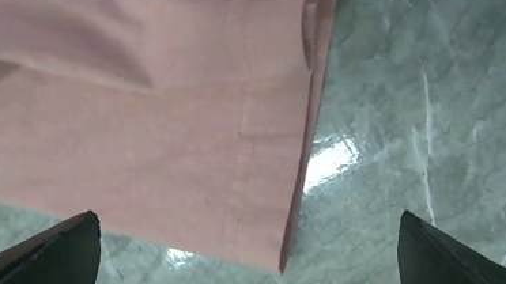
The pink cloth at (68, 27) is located 12.1 centimeters from the end effector's fingertips.
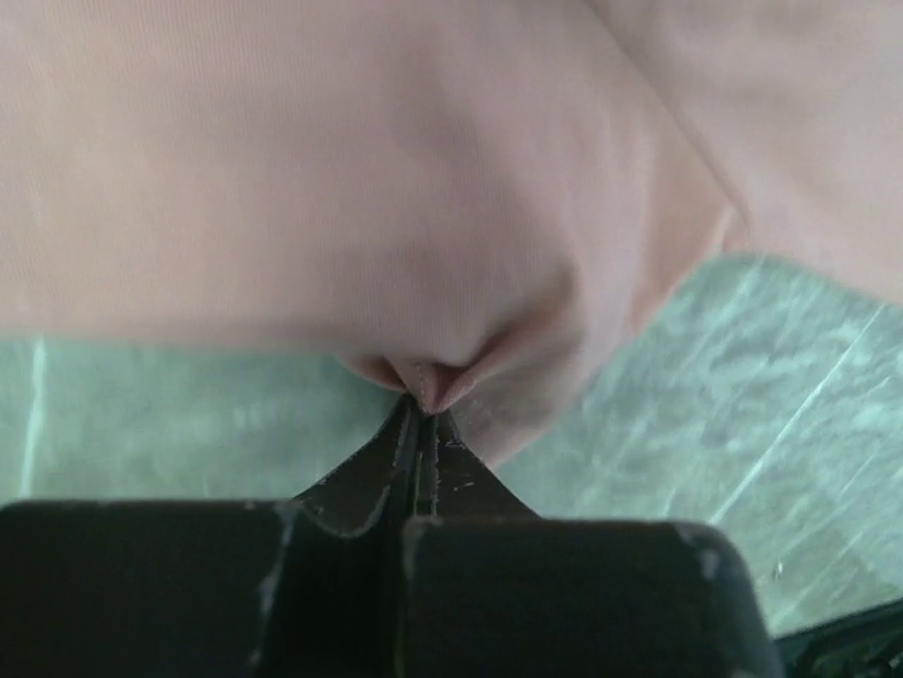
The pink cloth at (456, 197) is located 5.6 centimeters from the end effector's fingertips.
